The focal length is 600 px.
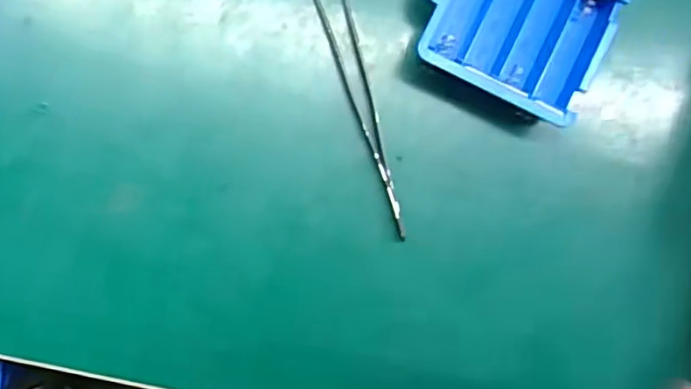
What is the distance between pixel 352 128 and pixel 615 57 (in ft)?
0.39

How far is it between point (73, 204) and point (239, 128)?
0.258 ft

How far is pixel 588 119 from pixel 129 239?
20.5 cm

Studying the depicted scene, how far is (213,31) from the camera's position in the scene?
0.25 m

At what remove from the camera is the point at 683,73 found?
0.897ft

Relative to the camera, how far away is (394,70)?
0.26 m

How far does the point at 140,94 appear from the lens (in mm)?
252

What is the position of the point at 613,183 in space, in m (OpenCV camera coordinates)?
(0.116, -0.005, 0.276)

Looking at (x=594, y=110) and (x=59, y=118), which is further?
(x=594, y=110)

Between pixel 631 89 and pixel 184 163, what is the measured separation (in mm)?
196

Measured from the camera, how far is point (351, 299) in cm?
26.3

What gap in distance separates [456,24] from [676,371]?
170 millimetres

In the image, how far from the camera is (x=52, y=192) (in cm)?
24.8

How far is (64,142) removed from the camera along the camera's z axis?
0.25m

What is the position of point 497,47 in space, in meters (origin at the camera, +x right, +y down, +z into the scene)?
(0.064, -0.062, 0.261)

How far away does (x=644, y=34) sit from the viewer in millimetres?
275

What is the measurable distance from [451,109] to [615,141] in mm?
73

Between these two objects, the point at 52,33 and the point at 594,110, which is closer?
the point at 52,33

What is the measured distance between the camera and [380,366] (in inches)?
10.31

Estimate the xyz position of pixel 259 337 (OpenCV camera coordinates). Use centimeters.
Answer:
(-3.7, 6.2, 25.8)
